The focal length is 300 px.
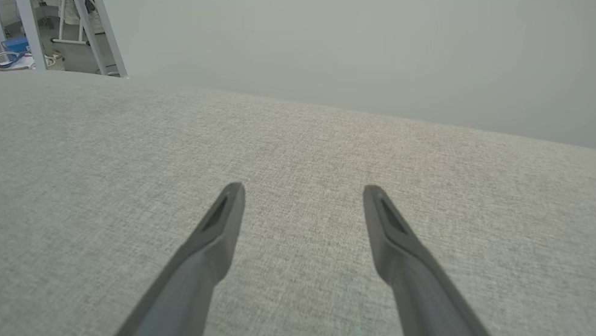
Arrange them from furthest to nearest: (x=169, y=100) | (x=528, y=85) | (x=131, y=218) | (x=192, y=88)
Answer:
(x=528, y=85) > (x=192, y=88) > (x=169, y=100) > (x=131, y=218)

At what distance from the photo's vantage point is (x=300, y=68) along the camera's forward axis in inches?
21.10

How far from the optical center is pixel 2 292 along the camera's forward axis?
0.405 feet

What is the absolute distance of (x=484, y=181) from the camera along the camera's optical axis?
193 millimetres

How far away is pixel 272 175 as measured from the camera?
0.627 feet

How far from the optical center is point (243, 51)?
55.8 centimetres

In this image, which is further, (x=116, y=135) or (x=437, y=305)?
(x=116, y=135)

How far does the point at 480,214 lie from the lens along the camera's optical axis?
0.166m

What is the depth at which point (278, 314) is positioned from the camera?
118 mm

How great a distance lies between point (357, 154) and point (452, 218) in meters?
0.077

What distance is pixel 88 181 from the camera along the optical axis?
0.604ft

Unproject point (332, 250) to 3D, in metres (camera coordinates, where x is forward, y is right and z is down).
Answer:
(0.143, 0.017, 0.039)

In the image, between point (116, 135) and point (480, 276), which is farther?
point (116, 135)

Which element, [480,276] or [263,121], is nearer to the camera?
[480,276]

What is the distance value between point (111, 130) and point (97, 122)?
25 mm

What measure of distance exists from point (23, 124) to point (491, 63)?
56.3cm

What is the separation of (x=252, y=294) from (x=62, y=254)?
9.7cm

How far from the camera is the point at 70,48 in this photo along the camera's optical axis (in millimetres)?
1932

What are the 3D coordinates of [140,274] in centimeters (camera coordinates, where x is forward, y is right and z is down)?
(13.1, -7.1, 4.8)

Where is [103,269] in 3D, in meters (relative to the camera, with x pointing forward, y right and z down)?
(0.133, -0.089, 0.047)

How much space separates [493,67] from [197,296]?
19.78 inches

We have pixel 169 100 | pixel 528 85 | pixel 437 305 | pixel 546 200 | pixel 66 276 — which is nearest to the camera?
pixel 437 305

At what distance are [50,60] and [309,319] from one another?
157.3 cm
